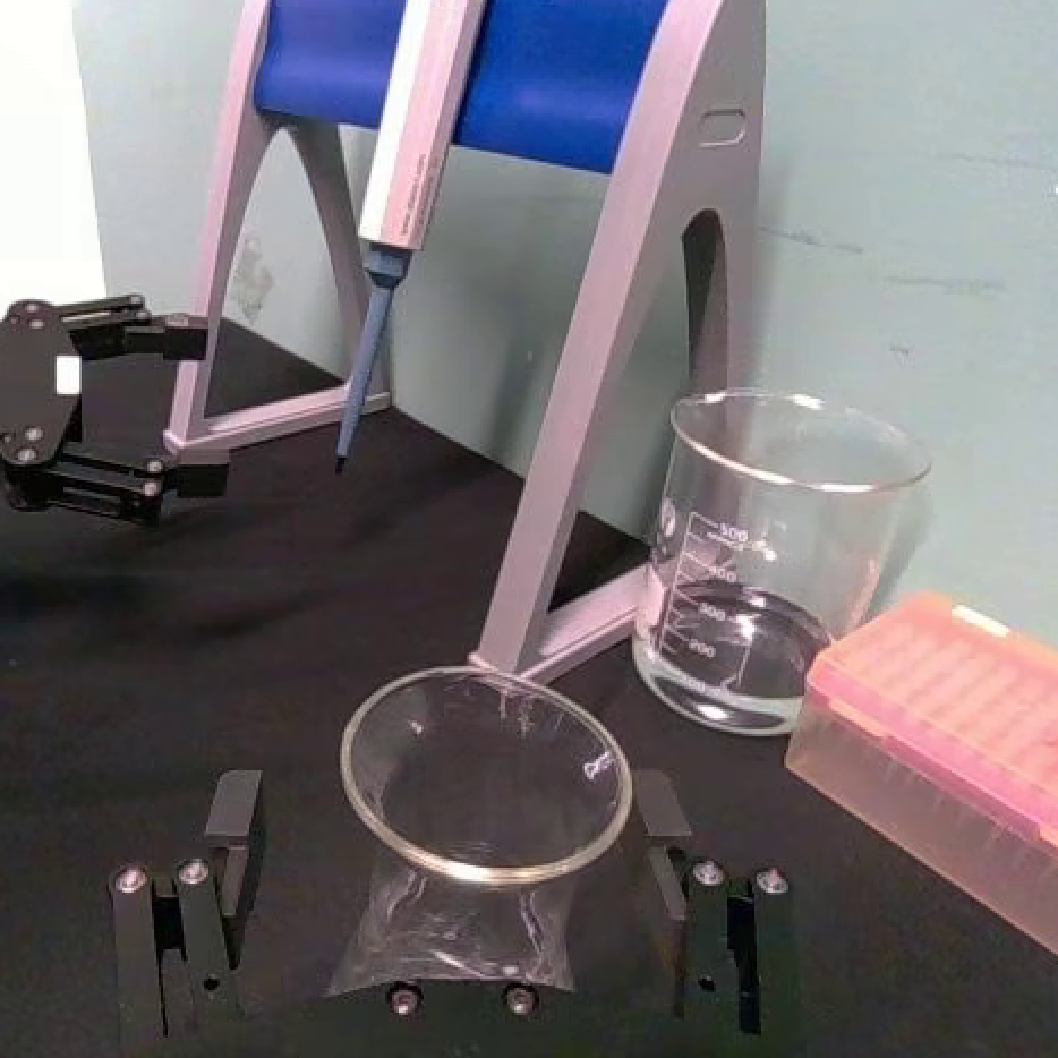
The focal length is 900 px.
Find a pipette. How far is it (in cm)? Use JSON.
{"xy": [445, 5], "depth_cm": 34.6}
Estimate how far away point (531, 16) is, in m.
0.345
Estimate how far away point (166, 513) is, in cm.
49.6
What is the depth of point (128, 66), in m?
0.844
